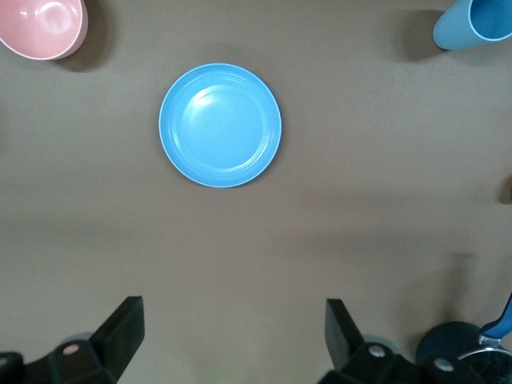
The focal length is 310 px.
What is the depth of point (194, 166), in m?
0.530
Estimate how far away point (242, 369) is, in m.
0.635
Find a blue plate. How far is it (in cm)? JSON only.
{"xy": [220, 125], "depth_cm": 52.1}
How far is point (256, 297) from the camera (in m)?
0.598
